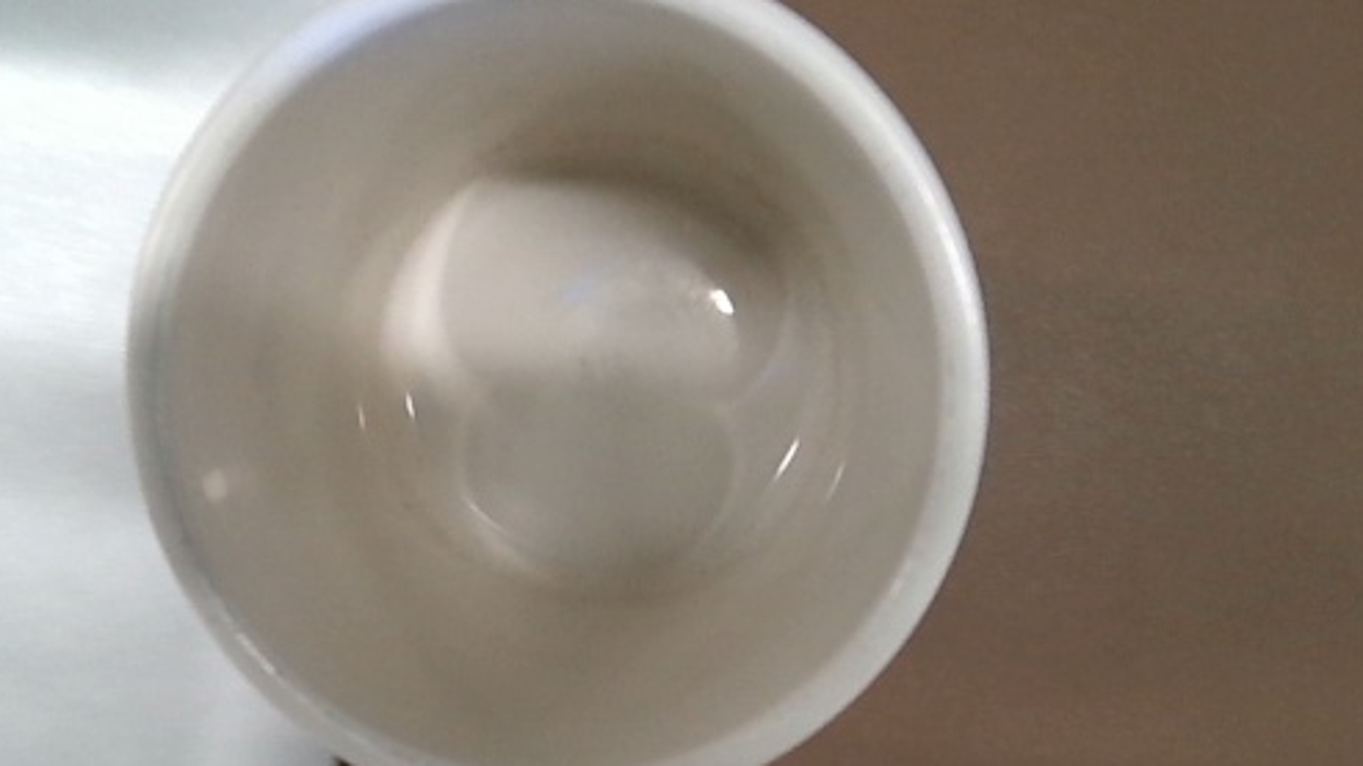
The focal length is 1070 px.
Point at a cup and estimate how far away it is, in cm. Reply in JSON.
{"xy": [559, 335], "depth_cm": 18.2}
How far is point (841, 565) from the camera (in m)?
0.143
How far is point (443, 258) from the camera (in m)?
0.178
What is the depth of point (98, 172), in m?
0.248
